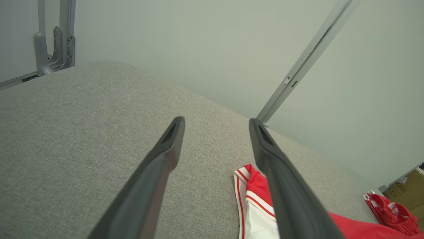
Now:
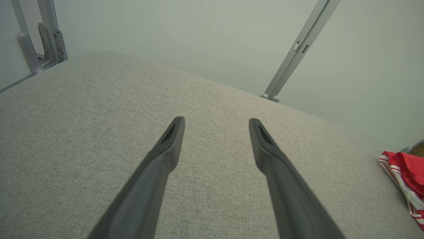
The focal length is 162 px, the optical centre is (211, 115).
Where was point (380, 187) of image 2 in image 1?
[353, 211]
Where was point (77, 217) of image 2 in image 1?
[88, 198]
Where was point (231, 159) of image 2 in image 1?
[223, 168]
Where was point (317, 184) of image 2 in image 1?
hidden
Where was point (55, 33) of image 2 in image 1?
[69, 38]
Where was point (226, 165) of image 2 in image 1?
[219, 172]
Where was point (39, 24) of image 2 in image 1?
[56, 27]
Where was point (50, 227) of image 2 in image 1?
[62, 203]
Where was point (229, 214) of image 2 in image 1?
[219, 214]
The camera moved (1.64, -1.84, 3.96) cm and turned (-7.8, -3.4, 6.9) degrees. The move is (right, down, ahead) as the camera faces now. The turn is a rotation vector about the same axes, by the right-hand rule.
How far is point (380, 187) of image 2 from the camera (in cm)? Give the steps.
Match in image 1: (353, 211)
Lens distortion: too large to triangulate
Depth ≈ 29.9 cm
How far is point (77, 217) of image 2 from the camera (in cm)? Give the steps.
Match in image 1: (88, 198)
Lens distortion: too large to triangulate
Depth ≈ 14.7 cm
